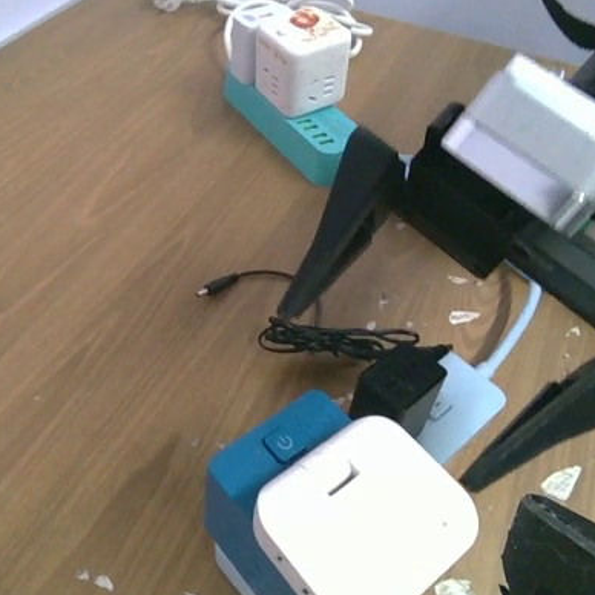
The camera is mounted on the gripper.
Would pushing the plug seen at (397, 388) to the left, as seen from the camera, move it toward the white socket block seen at (302, 46)?
a. yes
b. no
a
For 'the gripper does not have the plug seen at (397, 388) on its ___ side' to be inaccurate in the camera view, which word goes in the blank, right or left?
a. left
b. right
b
Suppose the plug seen at (397, 388) and the white socket block seen at (302, 46) traded spots. Would the plug seen at (397, 388) then be farther from the camera than the white socket block seen at (302, 46)?
a. yes
b. no
a
If a portrait-mode effect kept the foreground crisp and blurred the background, which of the teal socket strip seen at (313, 140) or the plug seen at (397, 388) would end up blurrier?
a. the plug
b. the teal socket strip
b
In the camera image, with column numbers increasing leftward, does the white socket block seen at (302, 46) have a larger or smaller column number than the gripper?
a. larger
b. smaller
b
